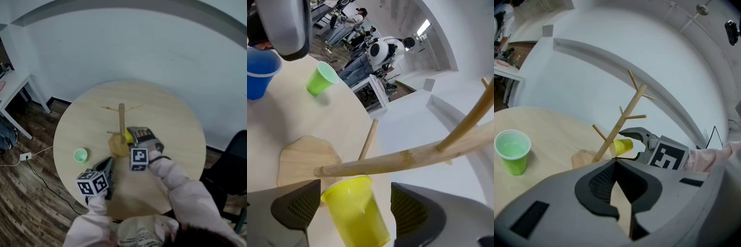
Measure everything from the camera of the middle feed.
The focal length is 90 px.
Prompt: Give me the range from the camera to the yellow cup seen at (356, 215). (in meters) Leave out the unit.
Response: 0.063

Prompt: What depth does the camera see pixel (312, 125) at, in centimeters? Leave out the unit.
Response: 19.8

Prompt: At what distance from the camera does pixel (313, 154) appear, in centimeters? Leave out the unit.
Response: 16.2

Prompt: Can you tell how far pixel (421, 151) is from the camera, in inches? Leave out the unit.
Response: 3.3

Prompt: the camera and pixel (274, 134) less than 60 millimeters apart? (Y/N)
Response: N.

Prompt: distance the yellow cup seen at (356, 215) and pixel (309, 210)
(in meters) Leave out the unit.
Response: 0.047

